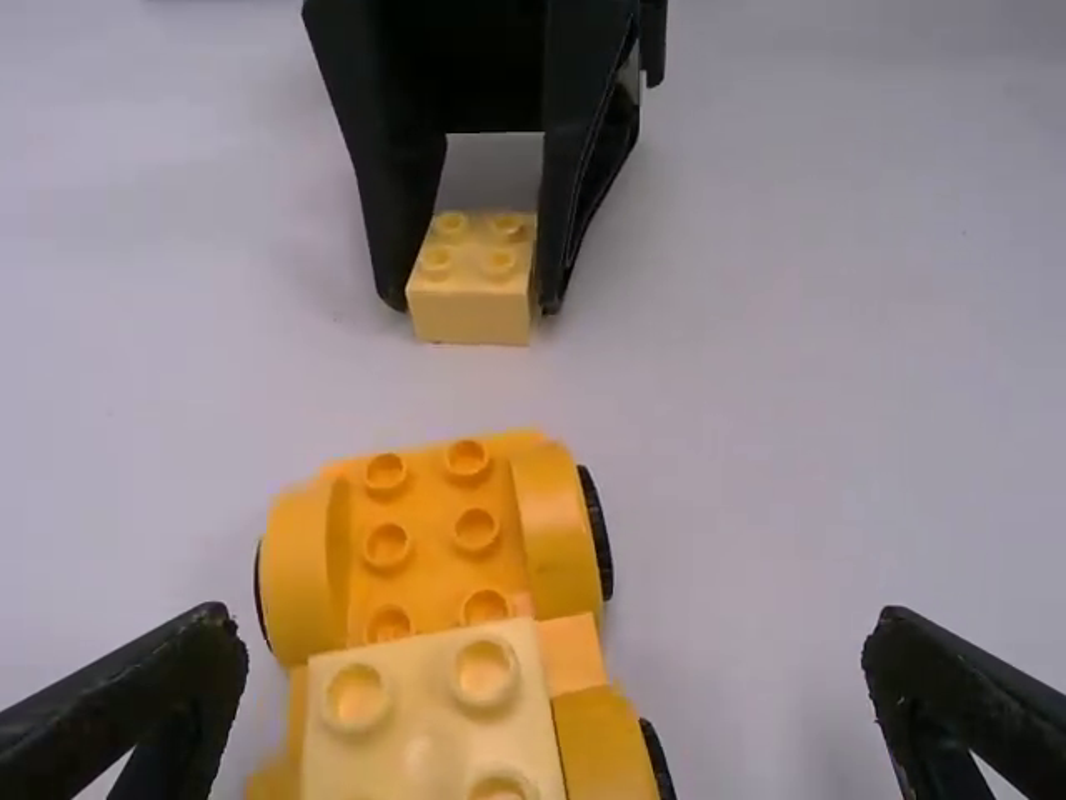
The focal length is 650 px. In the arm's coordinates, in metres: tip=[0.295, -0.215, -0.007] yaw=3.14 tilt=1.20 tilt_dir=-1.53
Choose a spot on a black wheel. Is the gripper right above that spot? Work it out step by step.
Black wheel: at (597, 524)
Going straight down, the gripper lands at: (550, 642)
Offset right in the picture ≈ 0.008 m
Offset up in the picture ≈ 0.025 m
Picture right, in the arm's axes = (cos(yaw), sin(yaw)) = (cos(3.14), sin(3.14)) = (-1.000, 0.002)
Picture up, in the arm's axes = (-sin(yaw), cos(yaw)) = (-0.002, -1.000)
Move = offset right × picture right + offset up × picture up = 0.008 × (-1.000, 0.002) + 0.025 × (-0.002, -1.000) = (-0.008, -0.025) m
Goal = tip + move = (0.295, -0.215) + (-0.008, -0.025) = (0.287, -0.240) m
Distance to move = √((-0.008)² + (-0.025)²) = 0.026 m
Lined up (within 0.02 m)? 0.026 ≥ 0.02, so no
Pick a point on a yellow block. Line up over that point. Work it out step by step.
Yellow block: at (597, 725)
Going straight down, the gripper lands at: (550, 642)
Offset right in the picture ≈ 0.007 m
Offset up in the picture ≈ -0.012 m
Picture right, in the arm's axes = (cos(yaw), sin(yaw)) = (cos(3.14), sin(3.14)) = (-1.000, 0.002)
Picture up, in the arm's axes = (-sin(yaw), cos(yaw)) = (-0.002, -1.000)
Move = offset right × picture right + offset up × picture up = 0.007 × (-1.000, 0.002) + (-0.012) × (-0.002, -1.000) = (-0.007, 0.012) m
Goal = tip + move = (0.295, -0.215) + (-0.007, 0.012) = (0.288, -0.203) m
Distance to move = √((-0.007)² + 0.012²) = 0.014 m
Lined up to begin with (within 0.02 m)? 0.014 < 0.02, so yes
